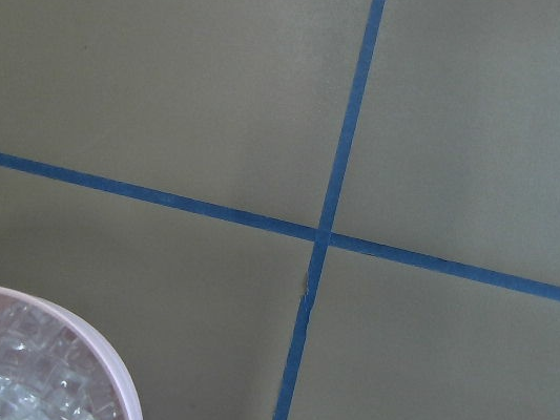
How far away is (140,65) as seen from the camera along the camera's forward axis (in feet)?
1.255

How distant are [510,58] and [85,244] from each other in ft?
1.170

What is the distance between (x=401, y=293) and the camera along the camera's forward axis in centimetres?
35.8

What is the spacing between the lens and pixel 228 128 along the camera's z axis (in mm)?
375

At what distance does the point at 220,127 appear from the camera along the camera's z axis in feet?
1.231

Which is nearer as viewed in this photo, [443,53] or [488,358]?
[488,358]

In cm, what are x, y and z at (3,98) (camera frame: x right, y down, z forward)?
(-22.0, -8.9, 38.3)

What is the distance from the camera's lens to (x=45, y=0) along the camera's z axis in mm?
391

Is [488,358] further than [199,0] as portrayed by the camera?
No

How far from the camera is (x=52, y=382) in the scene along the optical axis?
30.1 centimetres

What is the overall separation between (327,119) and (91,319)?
0.232 meters

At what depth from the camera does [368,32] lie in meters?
0.381

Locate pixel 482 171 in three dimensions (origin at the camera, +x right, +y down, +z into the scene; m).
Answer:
(0.153, -0.029, 0.366)

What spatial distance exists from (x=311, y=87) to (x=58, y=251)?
0.755ft

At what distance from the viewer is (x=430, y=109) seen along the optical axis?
1.221 ft

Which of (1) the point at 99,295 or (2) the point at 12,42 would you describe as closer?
(1) the point at 99,295

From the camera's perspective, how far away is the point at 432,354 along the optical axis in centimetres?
35.2

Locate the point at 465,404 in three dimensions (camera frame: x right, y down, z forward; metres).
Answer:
(0.131, 0.138, 0.348)

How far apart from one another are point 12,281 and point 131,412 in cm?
16.3

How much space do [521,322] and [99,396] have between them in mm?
291

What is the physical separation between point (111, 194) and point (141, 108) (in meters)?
0.071
